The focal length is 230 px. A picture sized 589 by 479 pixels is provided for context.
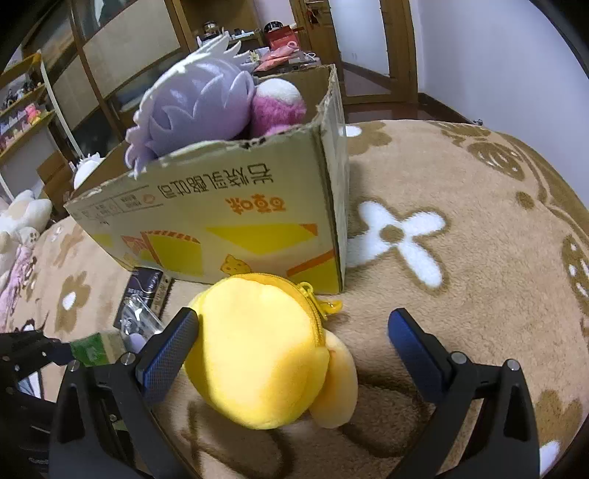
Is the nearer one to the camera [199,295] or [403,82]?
[199,295]

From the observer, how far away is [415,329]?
0.081 m

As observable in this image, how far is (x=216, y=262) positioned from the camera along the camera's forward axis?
5.35 inches

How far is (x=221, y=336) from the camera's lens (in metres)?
0.101

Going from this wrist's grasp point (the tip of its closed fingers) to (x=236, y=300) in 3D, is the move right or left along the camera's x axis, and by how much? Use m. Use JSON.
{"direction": "left", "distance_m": 0.030}

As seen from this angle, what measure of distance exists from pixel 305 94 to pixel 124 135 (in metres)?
1.565

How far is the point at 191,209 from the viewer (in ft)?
0.322

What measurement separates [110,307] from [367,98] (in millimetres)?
2020

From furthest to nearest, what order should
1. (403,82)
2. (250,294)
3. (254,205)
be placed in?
(403,82) > (250,294) > (254,205)

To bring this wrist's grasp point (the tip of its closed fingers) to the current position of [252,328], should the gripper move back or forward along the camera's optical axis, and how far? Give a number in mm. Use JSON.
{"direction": "back", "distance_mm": 30}

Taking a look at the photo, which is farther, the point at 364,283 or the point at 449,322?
the point at 364,283

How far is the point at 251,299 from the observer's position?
0.109m

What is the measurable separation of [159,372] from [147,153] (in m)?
0.086

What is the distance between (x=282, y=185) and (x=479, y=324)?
0.452ft

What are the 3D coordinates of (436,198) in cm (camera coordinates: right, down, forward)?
(12.4, -4.0, 16.7)

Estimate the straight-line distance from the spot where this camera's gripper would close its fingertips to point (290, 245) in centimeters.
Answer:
4.2

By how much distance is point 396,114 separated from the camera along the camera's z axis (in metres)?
1.369

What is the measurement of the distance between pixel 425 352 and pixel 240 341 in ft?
0.261

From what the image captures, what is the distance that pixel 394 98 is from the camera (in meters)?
1.495

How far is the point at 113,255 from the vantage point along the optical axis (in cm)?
18.2

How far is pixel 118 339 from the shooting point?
114 mm

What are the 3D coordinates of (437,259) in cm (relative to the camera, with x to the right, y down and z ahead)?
(9.9, 1.0, 13.5)

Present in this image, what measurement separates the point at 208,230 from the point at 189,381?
106 millimetres

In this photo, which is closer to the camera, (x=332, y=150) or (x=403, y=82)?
(x=332, y=150)

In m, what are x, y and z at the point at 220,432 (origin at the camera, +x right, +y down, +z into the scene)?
(-0.044, 0.114, 0.098)

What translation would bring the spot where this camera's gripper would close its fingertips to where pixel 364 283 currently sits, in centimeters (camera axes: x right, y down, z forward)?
(4.5, -1.1, 1.2)

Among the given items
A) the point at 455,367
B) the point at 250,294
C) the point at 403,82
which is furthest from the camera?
the point at 403,82
